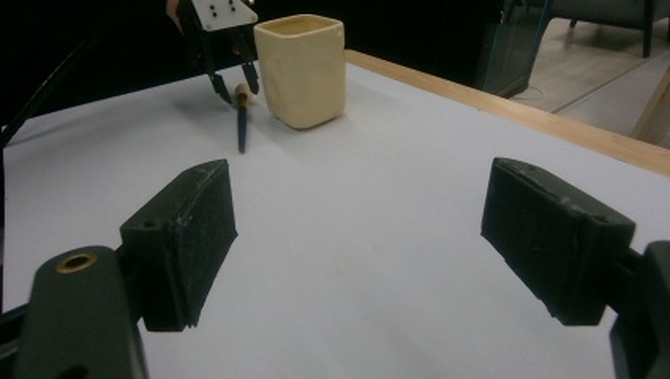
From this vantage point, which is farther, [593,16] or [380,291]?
[593,16]

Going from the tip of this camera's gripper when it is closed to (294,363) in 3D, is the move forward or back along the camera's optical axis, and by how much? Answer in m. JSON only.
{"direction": "forward", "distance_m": 0.084}

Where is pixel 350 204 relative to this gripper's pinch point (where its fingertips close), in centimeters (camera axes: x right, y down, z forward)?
(0.5, 0.7, 19.4)

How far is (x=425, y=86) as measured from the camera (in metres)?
0.548

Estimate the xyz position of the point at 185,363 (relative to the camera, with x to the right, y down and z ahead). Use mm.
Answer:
(-87, 103, 200)

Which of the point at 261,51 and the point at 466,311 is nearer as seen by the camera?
the point at 466,311

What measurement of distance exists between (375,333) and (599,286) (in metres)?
0.154

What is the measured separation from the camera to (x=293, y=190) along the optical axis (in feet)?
1.077

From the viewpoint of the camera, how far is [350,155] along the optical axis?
0.370 m

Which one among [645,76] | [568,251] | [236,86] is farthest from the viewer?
[645,76]

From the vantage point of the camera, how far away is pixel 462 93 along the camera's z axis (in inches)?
20.53

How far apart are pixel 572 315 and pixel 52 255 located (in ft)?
1.135

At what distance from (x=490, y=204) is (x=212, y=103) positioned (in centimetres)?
47.5

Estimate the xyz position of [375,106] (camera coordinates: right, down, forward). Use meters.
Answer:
(0.055, -0.111, 0.463)

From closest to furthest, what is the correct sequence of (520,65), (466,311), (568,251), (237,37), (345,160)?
(568,251), (466,311), (345,160), (237,37), (520,65)

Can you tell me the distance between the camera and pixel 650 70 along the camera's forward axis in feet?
7.497

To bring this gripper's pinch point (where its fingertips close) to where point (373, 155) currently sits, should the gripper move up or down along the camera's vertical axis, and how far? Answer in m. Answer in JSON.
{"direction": "up", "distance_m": 0.043}

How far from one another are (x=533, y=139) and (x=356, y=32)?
850 mm

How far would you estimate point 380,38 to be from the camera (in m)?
1.174

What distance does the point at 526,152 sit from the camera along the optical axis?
357mm

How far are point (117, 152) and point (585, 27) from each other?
4120mm

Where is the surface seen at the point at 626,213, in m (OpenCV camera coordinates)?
(0.238, 0.020, 0.277)

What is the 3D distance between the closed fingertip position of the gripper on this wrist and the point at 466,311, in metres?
0.147

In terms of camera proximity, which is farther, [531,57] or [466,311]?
[531,57]

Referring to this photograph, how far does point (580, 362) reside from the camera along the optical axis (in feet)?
0.614

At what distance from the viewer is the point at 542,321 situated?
208 millimetres

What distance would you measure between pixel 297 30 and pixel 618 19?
3316 millimetres
